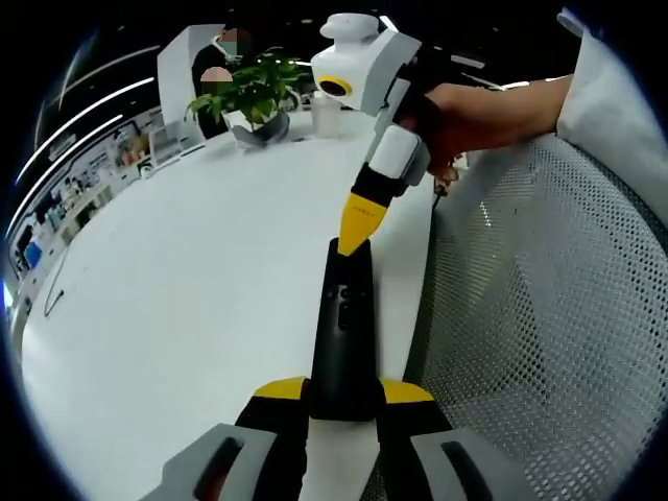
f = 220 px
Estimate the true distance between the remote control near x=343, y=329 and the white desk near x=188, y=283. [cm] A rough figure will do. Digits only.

17

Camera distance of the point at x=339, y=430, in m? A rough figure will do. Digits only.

0.10

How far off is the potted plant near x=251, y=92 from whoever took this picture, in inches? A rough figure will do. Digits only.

17

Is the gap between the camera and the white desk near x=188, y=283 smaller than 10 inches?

yes

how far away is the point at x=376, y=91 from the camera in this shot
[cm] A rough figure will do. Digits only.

12

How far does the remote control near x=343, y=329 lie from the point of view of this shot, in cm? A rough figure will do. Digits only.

13

